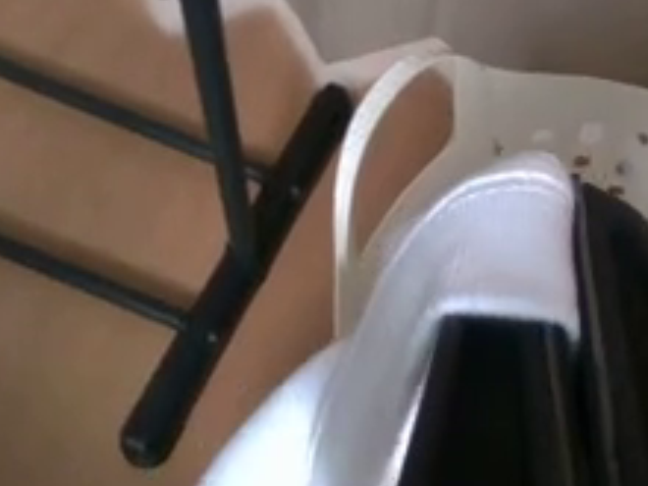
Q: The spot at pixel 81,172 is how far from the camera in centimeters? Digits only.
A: 91.3
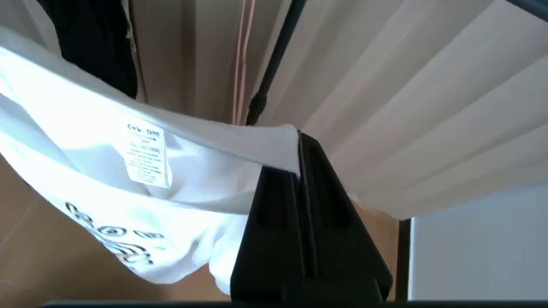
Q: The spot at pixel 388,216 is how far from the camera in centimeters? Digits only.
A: 150.5
